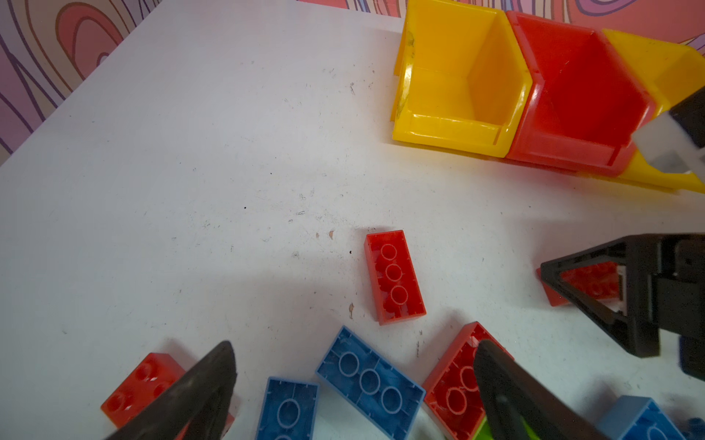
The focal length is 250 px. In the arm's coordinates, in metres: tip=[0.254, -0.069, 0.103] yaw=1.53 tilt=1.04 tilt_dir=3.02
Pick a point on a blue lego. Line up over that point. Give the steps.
Blue lego: at (373, 385)
Spot straight below the gripper: (337, 369)
Gap right in the image ≈ 0.023 m
Gap up in the image ≈ -0.008 m
Image right, in the arm's axes = (cos(yaw), sin(yaw)) = (cos(1.53), sin(1.53)) = (0.041, 0.999)
Image up, in the arm's axes = (-sin(yaw), cos(yaw)) = (-0.999, 0.041)
Move = gap right × image right + gap up × image up = 0.023 × (0.041, 0.999) + (-0.008) × (-0.999, 0.041) = (0.009, 0.023) m
Target = tip + move = (0.254, -0.069) + (0.009, 0.023) = (0.263, -0.046) m
Length of the move = √(0.009² + 0.023²) = 0.025 m
Lined up before the move (within 0.02 m)? 0.025 ≥ 0.02, so no
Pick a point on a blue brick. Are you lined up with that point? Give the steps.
Blue brick: at (635, 420)
Spot straight below the gripper: (337, 369)
Gap right in the image ≈ 0.194 m
Gap up in the image ≈ -0.028 m
Image right, in the arm's axes = (cos(yaw), sin(yaw)) = (cos(1.53), sin(1.53)) = (0.041, 0.999)
Image up, in the arm's axes = (-sin(yaw), cos(yaw)) = (-0.999, 0.041)
Move = gap right × image right + gap up × image up = 0.194 × (0.041, 0.999) + (-0.028) × (-0.999, 0.041) = (0.036, 0.193) m
Target = tip + move = (0.254, -0.069) + (0.036, 0.193) = (0.290, 0.124) m
Length of the move = √(0.036² + 0.193²) = 0.196 m
Lined up (within 0.02 m)? 0.196 ≥ 0.02, so no
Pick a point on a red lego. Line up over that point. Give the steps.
Red lego: at (393, 277)
Spot straight below the gripper: (337, 369)
Gap right in the image ≈ 0.043 m
Gap up in the image ≈ 0.060 m
Image right, in the arm's axes = (cos(yaw), sin(yaw)) = (cos(1.53), sin(1.53)) = (0.041, 0.999)
Image up, in the arm's axes = (-sin(yaw), cos(yaw)) = (-0.999, 0.041)
Move = gap right × image right + gap up × image up = 0.043 × (0.041, 0.999) + 0.060 × (-0.999, 0.041) = (-0.058, 0.045) m
Target = tip + move = (0.254, -0.069) + (-0.058, 0.045) = (0.196, -0.024) m
Length of the move = √((-0.058)² + 0.045²) = 0.073 m
Lined up before the move (within 0.02 m)? 0.073 ≥ 0.02, so no
